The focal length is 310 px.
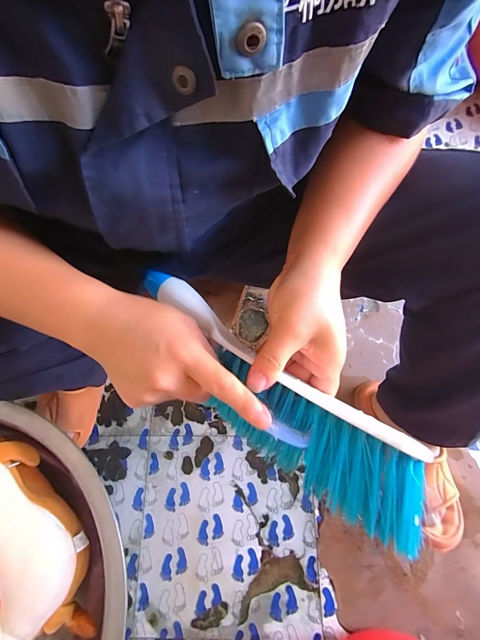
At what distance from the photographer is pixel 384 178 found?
0.838 ft

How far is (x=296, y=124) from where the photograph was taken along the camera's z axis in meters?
0.192

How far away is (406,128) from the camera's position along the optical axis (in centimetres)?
24.2

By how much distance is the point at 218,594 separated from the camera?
1.694 ft

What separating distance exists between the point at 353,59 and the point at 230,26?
0.069m

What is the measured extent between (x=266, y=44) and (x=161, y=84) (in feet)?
0.193

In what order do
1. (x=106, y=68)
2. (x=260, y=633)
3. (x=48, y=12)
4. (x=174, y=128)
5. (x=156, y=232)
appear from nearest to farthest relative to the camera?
(x=48, y=12) < (x=106, y=68) < (x=174, y=128) < (x=156, y=232) < (x=260, y=633)

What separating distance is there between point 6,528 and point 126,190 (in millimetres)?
479

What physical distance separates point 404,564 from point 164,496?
1.392 ft

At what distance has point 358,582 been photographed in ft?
1.696

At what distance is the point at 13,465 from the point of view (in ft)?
1.511

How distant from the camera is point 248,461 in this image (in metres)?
0.578

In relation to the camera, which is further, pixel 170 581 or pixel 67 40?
pixel 170 581

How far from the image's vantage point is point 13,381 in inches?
16.87

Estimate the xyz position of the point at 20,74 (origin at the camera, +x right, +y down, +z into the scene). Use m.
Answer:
(-0.113, -0.127, 0.161)

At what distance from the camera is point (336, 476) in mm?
208

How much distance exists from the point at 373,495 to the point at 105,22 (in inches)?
11.67

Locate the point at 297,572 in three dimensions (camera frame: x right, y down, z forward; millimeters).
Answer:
(96, 420, 520)

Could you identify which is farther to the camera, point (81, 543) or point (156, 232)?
point (81, 543)

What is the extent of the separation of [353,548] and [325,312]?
0.516 m

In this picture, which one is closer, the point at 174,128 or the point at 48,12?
the point at 48,12

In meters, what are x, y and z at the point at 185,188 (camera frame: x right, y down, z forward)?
(-0.036, -0.087, 0.206)

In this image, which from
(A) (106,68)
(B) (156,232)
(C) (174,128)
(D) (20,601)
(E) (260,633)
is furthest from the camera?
(E) (260,633)
